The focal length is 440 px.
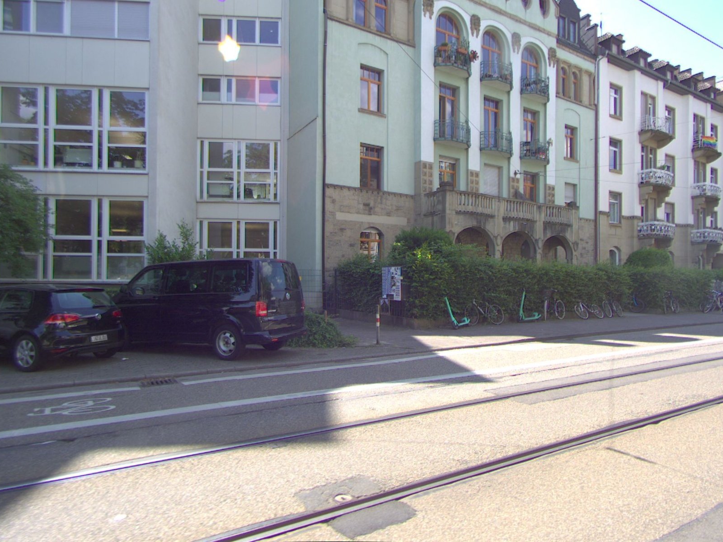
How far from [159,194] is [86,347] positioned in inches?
374

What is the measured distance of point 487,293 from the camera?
15.5m

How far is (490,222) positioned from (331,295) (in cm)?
859

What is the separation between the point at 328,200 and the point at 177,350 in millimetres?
10913

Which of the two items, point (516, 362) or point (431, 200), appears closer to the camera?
point (516, 362)

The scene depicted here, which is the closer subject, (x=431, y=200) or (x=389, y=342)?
(x=389, y=342)

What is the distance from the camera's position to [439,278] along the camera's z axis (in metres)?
14.2

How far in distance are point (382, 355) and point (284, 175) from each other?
14.0m

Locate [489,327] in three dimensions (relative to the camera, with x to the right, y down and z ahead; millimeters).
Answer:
(3777, 1604, 13390)

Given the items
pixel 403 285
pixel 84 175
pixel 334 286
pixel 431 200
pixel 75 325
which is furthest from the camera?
pixel 431 200

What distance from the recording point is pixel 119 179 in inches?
596

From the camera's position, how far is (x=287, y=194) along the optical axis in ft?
68.6

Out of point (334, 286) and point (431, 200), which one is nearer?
point (334, 286)

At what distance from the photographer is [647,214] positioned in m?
33.4

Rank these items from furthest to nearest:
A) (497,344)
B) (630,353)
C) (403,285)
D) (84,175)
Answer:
(84,175) → (403,285) → (497,344) → (630,353)

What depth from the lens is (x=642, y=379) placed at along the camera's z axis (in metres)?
6.85

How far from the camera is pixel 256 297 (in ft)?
27.6

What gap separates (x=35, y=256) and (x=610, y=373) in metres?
17.1

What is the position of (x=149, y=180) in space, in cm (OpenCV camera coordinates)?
(-742, -304, 1527)

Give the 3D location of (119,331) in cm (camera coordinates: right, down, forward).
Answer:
(-455, 110, 814)

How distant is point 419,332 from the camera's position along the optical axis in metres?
12.3

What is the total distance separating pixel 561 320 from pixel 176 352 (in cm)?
1271

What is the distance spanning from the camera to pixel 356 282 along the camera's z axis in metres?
16.5
